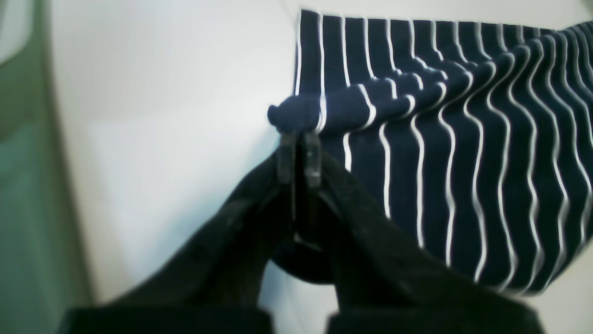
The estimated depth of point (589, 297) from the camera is 0.23 meters.
